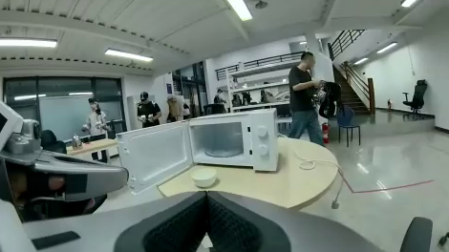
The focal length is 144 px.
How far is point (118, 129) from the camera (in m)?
4.231
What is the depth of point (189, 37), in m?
3.232
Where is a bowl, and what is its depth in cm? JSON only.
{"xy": [205, 180], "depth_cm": 52.4}
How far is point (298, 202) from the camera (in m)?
0.356
